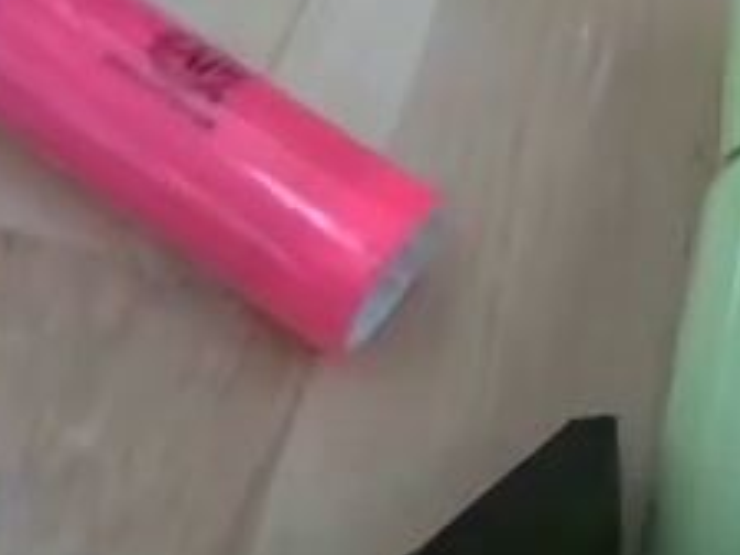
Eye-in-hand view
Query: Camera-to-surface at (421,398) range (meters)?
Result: Depth: 0.103 meters.
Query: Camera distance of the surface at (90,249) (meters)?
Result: The camera is 0.108 meters from the surface at (90,249).
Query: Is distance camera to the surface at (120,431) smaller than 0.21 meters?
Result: Yep
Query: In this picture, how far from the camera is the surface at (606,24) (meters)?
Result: The surface at (606,24) sits about 0.118 meters away.
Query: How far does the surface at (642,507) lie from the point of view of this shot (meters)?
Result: 0.099 meters.
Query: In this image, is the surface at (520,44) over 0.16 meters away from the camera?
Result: Nope
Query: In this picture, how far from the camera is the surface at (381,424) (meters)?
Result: 0.102 meters or so.
